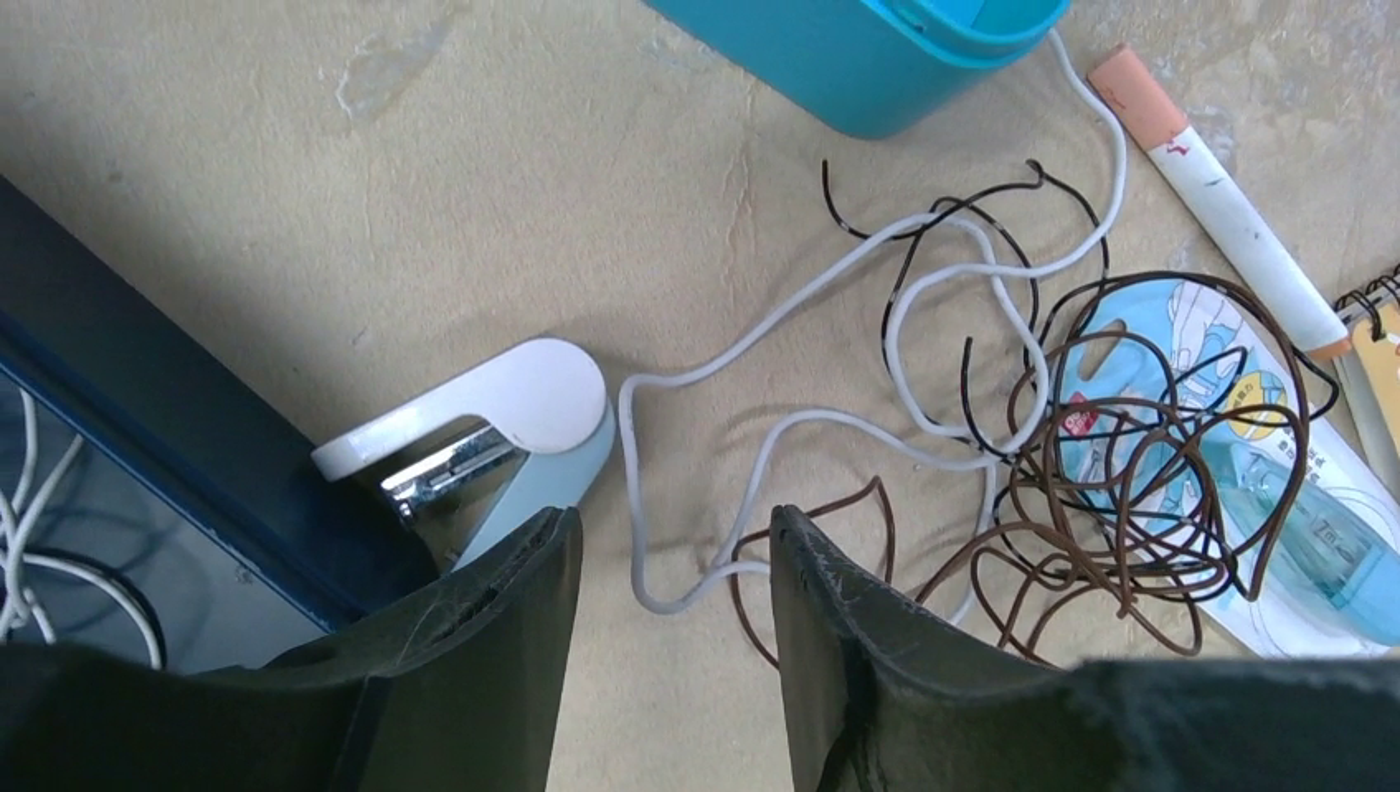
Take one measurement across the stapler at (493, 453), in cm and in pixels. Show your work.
Real span ≈ 5.4 cm
Endpoints: (392, 505), (606, 396)
Span in pixels = √((606 - 392)² + (505 - 396)²) = 240 px
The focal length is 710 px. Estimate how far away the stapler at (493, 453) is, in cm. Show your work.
Distance from the camera = focal length × real span / span in pixels = 710 × 5.4 / 240 = 16.0 cm
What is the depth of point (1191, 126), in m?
0.203
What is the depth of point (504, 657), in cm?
9.0
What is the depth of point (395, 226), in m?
0.174
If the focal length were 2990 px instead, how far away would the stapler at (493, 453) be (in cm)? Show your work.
Distance from the camera = focal length × real span / span in pixels = 2990 × 5.4 / 240 = 67.3 cm
